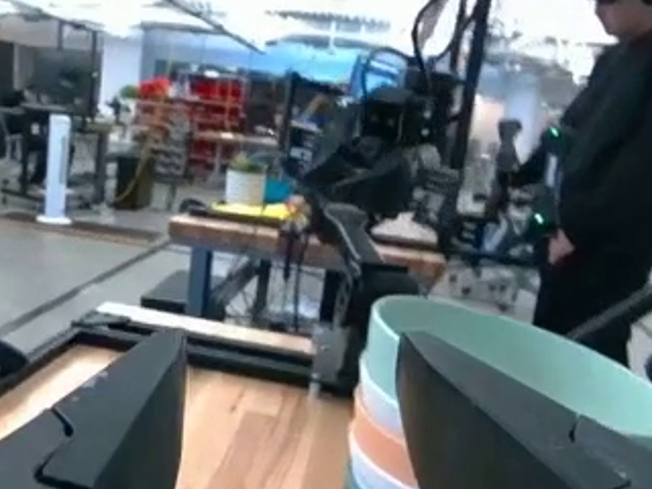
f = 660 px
Operator: Which has the larger distance to the camera, the spot at (19,9) or the spot at (35,282)?
a: the spot at (19,9)
b: the spot at (35,282)
Robot: a: the spot at (19,9)
Operator: Next: the spot at (269,219) or the spot at (219,131), which is closer to the camera?
a: the spot at (219,131)
b: the spot at (269,219)
Robot: b: the spot at (269,219)
Operator: How far away does the spot at (174,47) sit from the point where this was shot?
a: 5.62 m
b: 9.82 m
Robot: a: 5.62 m
Operator: how far the spot at (174,47) from the spot at (269,219)
a: 2.30 m
b: 4.10 m
c: 7.29 m
d: 12.98 m
Robot: b: 4.10 m
Operator: i need the depth for the spot at (200,102)
a: 2.60 m
b: 5.57 m
c: 1.21 m
d: 0.56 m
Robot: b: 5.57 m
Operator: How far into the scene is the spot at (371,394), counting from the camera?
a: 0.54 m
b: 1.49 m
c: 0.32 m
d: 0.90 m
Robot: c: 0.32 m
Operator: Can you measure the spot at (219,131) to the spot at (19,9)?
a: 2.05 m
b: 1.04 m
c: 4.04 m
Robot: a: 2.05 m
